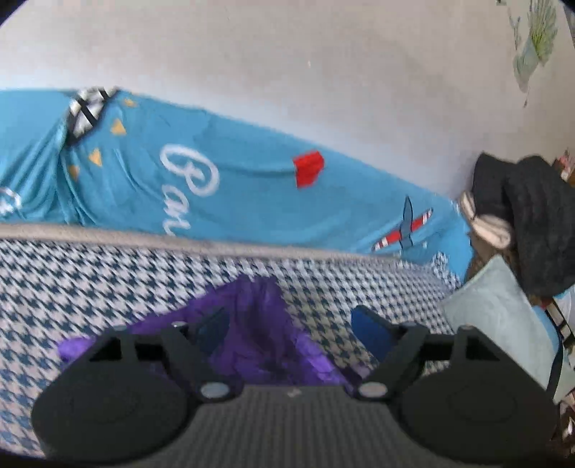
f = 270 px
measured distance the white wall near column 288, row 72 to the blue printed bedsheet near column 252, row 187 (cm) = 20.2
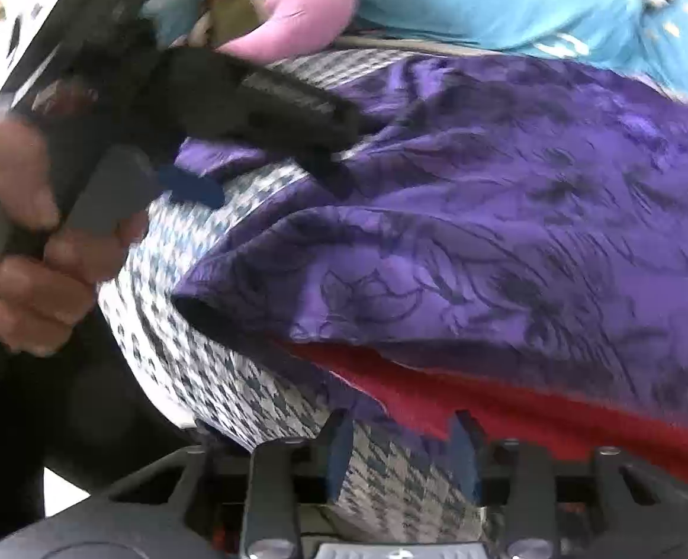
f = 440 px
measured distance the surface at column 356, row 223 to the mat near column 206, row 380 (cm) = 17.6
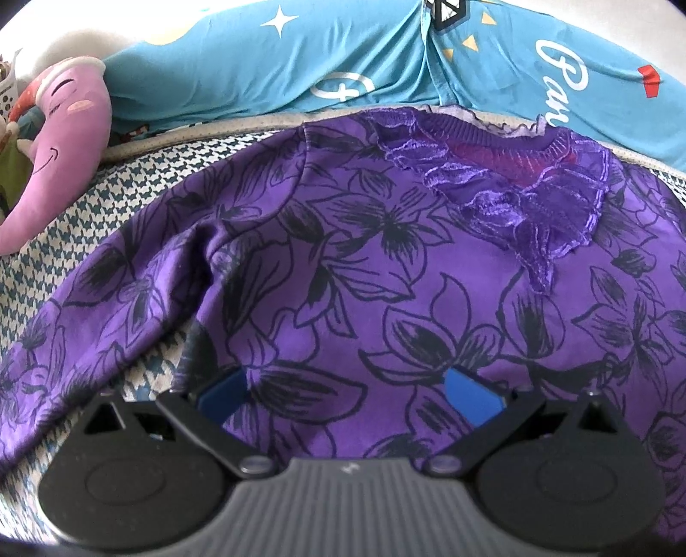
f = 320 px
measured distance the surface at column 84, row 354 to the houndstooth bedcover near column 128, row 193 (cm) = 21.4
